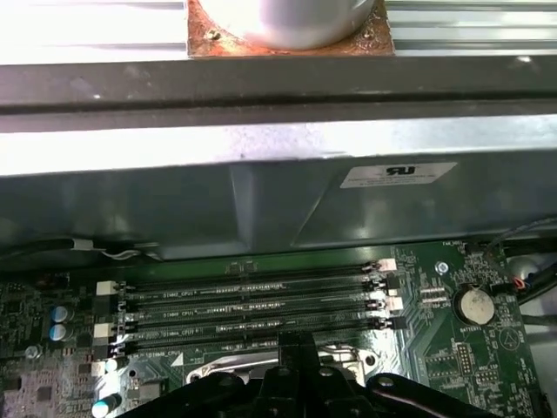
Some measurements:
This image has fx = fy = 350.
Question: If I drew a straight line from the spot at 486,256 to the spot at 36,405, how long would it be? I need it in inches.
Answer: Around 10.3 inches

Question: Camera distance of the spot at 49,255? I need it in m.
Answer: Around 0.160 metres

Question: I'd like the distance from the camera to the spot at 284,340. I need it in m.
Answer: Around 0.139 metres

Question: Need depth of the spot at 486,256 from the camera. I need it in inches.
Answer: Around 8.3 inches

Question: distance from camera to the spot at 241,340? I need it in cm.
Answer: Around 18.5 centimetres

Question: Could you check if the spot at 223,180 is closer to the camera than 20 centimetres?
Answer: Yep

